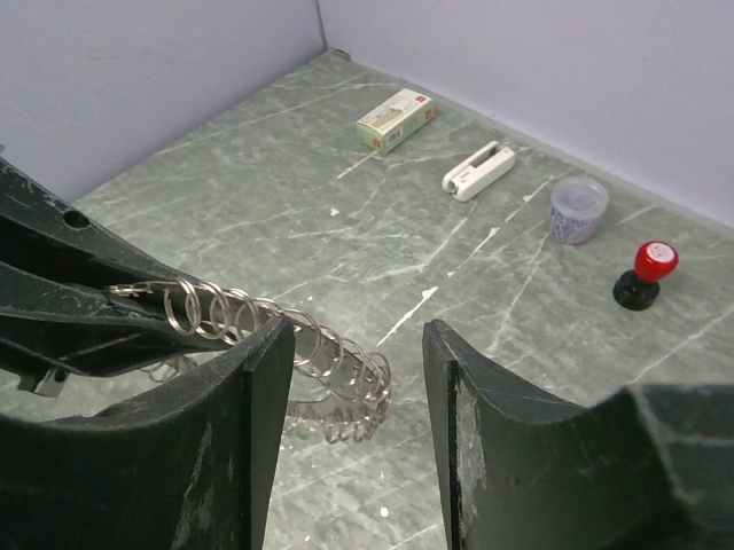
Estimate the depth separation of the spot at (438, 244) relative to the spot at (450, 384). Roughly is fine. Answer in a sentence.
The spot at (438, 244) sits 46 centimetres further back.

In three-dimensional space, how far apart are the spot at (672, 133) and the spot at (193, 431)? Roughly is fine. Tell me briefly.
62 centimetres or so.

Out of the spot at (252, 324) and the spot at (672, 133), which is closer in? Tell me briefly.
The spot at (252, 324), by the look of it.

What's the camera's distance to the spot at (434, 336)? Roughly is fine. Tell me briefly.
Somewhere near 12 centimetres.

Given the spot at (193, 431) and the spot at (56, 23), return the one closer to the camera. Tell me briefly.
The spot at (193, 431), I think.

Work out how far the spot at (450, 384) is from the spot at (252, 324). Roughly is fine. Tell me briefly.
10 centimetres

